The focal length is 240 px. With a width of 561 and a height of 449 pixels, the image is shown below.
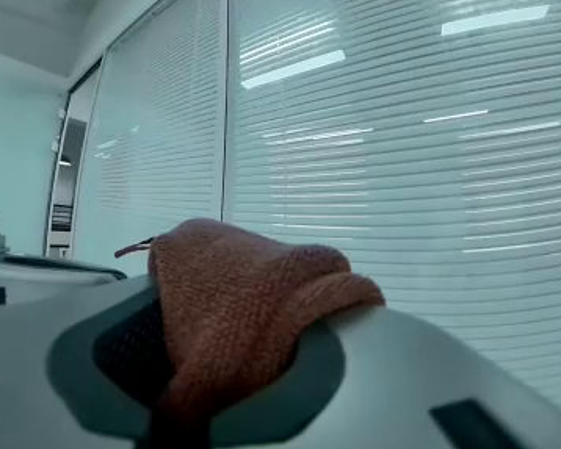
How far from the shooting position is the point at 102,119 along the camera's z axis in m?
0.922

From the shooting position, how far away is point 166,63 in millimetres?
704

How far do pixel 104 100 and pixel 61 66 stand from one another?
1223 millimetres

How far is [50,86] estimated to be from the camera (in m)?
1.160

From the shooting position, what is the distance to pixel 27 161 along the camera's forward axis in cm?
117.3

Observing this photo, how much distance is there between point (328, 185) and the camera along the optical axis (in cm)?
50.5

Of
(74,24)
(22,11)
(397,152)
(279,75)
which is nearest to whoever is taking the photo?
(397,152)

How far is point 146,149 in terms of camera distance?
75.1 centimetres

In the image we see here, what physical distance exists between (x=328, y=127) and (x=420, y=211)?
246mm

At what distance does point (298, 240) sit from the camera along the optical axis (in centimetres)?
53.7

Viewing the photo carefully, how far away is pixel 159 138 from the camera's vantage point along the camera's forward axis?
2.360 ft

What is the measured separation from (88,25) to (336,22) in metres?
2.346

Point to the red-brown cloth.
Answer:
(243, 301)

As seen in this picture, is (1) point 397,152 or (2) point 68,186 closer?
(1) point 397,152

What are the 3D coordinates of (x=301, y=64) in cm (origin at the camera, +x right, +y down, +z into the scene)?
(7.4, -37.7, 50.3)

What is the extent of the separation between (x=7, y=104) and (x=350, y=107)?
2422 millimetres

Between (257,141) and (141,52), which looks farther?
(141,52)

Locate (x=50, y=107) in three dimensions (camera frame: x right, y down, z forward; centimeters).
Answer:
(-194.6, -92.0, 121.8)
